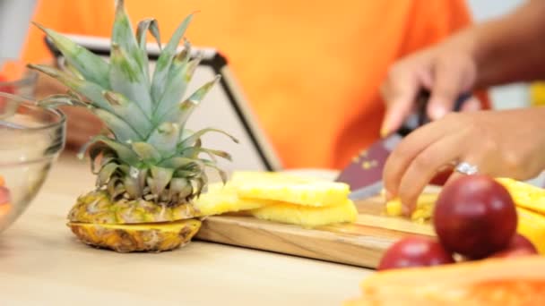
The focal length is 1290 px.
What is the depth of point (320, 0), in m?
1.803
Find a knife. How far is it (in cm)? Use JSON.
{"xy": [380, 152], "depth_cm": 134.4}
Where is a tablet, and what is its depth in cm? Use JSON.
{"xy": [212, 109], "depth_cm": 133.8}
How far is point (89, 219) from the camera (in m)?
1.037
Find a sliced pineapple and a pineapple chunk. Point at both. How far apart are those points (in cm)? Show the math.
Sliced pineapple: at (136, 235), depth ≈ 103.1 cm
Pineapple chunk: at (289, 189), depth ≈ 108.7 cm
Difference in the image plane ≈ 12.9 cm
Depth difference = 108.7 - 103.1 = 5.6 cm
Total distance = √(difference in the image plane² + depth difference²) = √(12.9² + 5.6²) = 14.1 cm
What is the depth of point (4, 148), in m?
1.008
